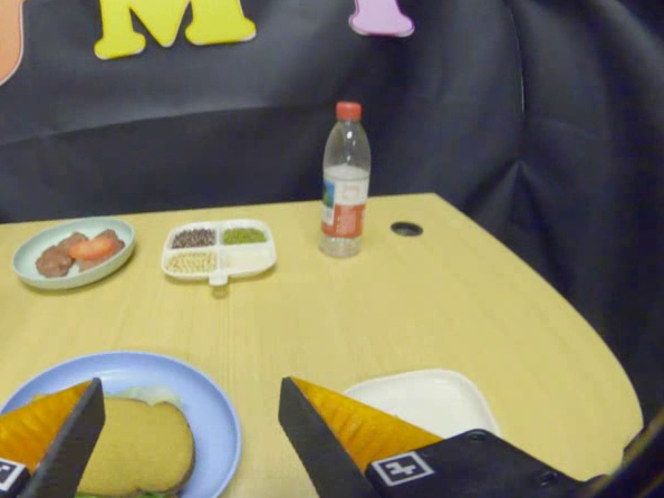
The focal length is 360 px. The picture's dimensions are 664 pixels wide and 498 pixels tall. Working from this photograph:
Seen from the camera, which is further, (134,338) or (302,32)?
(302,32)

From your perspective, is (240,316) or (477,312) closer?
(240,316)

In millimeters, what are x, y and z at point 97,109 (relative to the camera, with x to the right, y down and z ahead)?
(-472, -345, 586)

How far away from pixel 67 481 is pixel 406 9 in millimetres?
988

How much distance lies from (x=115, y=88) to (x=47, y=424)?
768 mm

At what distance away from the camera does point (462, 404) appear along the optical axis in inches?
10.97

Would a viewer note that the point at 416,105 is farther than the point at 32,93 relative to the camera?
Yes

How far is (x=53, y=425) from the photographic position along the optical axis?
7.7cm

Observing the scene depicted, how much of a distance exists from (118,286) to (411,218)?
52.9cm

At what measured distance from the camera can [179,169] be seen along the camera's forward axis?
2.333ft

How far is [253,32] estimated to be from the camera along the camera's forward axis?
24.63 inches

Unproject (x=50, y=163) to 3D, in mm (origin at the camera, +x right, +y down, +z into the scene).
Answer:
(-603, -219, 590)

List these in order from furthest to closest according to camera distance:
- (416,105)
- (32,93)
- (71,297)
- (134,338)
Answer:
1. (416,105)
2. (32,93)
3. (71,297)
4. (134,338)

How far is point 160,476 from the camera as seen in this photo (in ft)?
0.499

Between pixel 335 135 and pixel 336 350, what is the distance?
0.299 metres

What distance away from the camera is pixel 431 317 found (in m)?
0.415

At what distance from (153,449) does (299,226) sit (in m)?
0.500

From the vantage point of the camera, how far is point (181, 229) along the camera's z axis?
0.555 m

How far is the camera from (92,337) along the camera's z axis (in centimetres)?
31.6

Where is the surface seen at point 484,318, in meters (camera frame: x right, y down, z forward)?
(0.200, 0.098, 0.413)

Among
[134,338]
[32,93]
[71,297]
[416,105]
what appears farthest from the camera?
[416,105]

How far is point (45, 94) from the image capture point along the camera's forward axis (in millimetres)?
517

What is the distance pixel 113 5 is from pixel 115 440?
86.5cm
